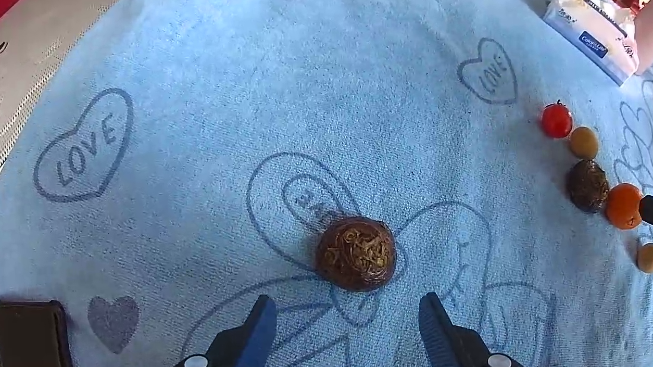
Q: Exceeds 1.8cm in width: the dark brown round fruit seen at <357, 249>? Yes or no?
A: yes
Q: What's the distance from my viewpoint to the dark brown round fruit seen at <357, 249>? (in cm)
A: ~14.9cm
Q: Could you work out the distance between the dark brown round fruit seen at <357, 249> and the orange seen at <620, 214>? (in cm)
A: ~21.5cm
